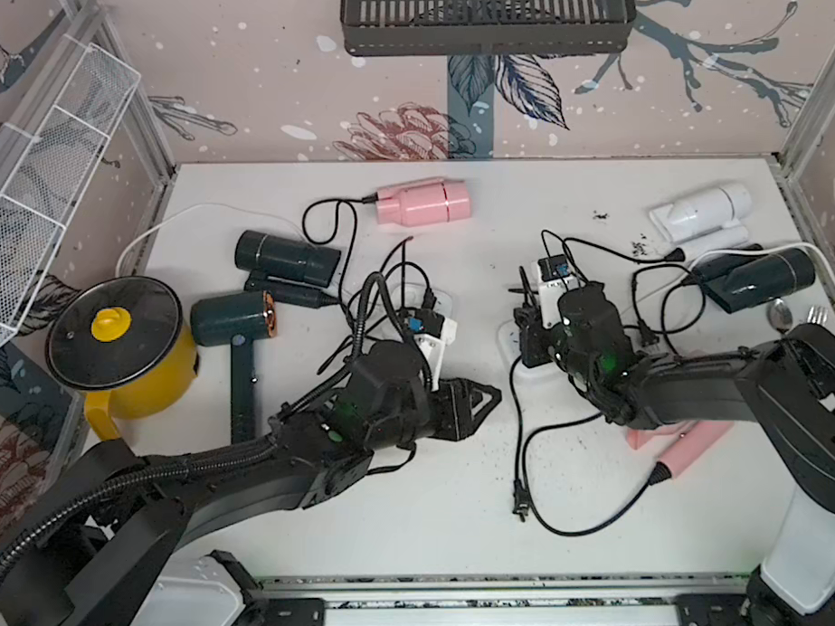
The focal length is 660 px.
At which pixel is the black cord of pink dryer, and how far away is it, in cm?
(367, 199), 115.4 cm
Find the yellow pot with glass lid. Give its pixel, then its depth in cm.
(124, 338), 85.2 cm
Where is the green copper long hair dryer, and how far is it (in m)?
(234, 321), 0.949 m
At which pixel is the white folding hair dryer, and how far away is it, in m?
(717, 218), 1.092 m
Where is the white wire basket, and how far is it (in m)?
(54, 158), 0.930 m
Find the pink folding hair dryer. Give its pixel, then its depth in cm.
(416, 202), 110.0 cm
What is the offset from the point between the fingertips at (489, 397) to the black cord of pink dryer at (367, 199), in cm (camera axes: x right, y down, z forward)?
-19.1, -25.9, 32.5
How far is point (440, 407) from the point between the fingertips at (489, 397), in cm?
10.6
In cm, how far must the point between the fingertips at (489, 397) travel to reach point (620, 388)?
18.2
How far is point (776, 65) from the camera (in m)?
1.106
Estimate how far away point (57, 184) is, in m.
0.911
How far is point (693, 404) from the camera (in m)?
0.631
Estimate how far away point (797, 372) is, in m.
0.557
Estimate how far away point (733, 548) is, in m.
0.803
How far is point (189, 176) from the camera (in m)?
1.228
